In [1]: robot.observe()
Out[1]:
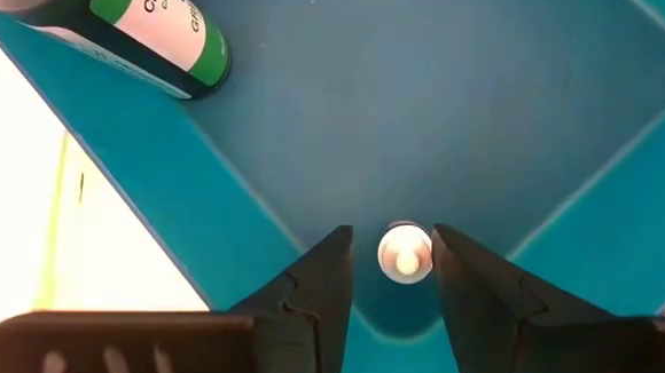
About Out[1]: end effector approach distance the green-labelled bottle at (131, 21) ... 14 mm
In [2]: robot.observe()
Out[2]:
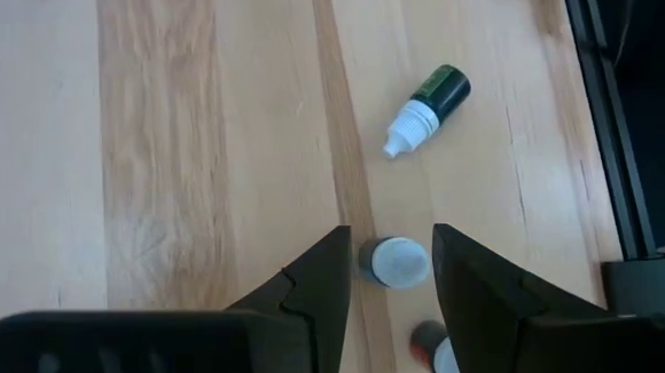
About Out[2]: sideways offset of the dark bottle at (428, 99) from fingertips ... right: 18 mm
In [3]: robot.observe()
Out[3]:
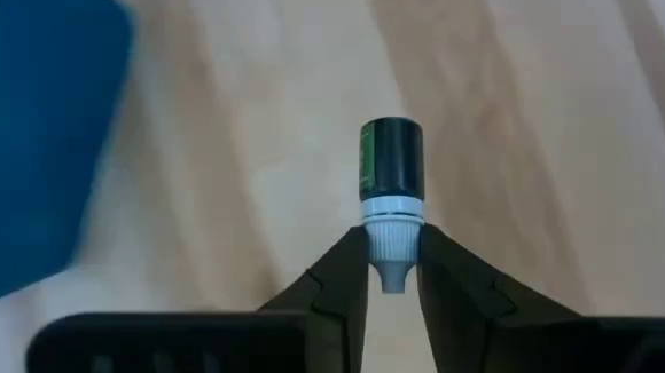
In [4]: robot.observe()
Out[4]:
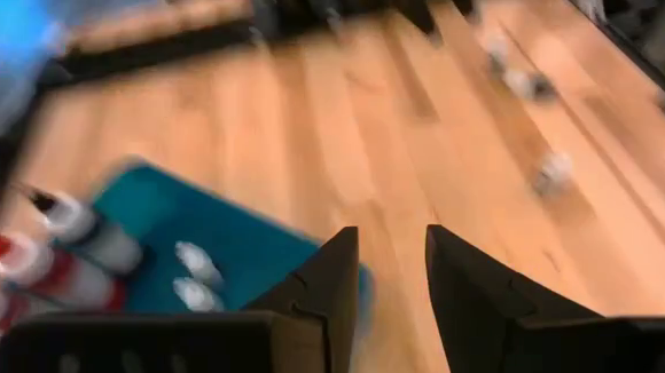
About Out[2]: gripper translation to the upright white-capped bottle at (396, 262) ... right: 2 mm; down: 17 mm; forward: 16 mm
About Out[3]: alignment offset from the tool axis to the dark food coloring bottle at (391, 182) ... left: 2 mm; up: 20 mm
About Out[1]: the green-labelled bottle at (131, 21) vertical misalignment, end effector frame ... up: 62 mm
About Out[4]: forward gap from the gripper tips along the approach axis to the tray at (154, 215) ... 232 mm
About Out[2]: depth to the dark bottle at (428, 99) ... 158 mm
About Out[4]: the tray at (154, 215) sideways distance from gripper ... left: 215 mm
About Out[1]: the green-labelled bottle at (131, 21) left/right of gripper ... left
